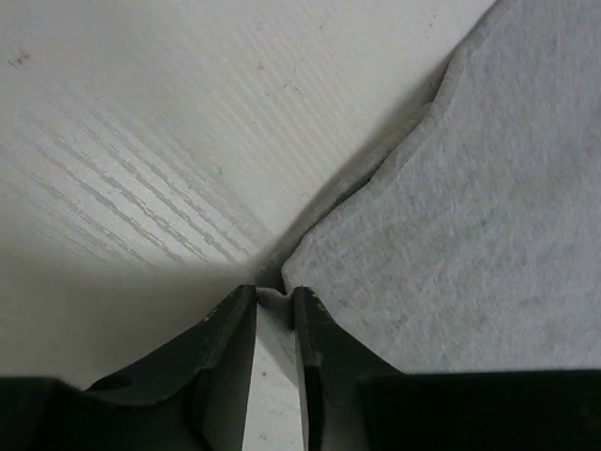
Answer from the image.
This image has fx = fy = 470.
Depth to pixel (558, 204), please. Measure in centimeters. 30 cm
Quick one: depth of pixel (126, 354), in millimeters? 128 mm
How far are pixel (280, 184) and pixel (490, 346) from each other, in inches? 7 in
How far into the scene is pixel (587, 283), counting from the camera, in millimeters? 362 mm
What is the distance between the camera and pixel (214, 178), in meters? 0.14 m
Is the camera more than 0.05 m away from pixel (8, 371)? yes
